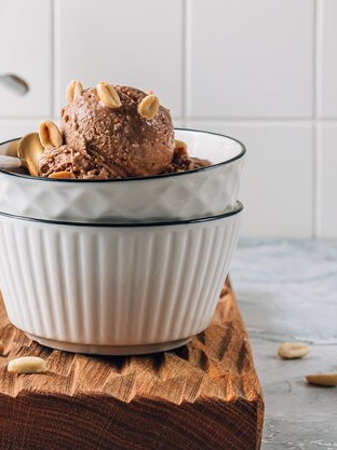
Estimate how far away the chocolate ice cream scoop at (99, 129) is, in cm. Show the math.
Endpoints: (39, 134), (174, 134)
Physical size ≈ 6.0 cm
Apparent size = 174 - 39 = 135 px
Focal length ≈ 1560 px
Depth = focal length × physical size / apparent size = 1560 × 6.0 / 135 = 69.3 cm
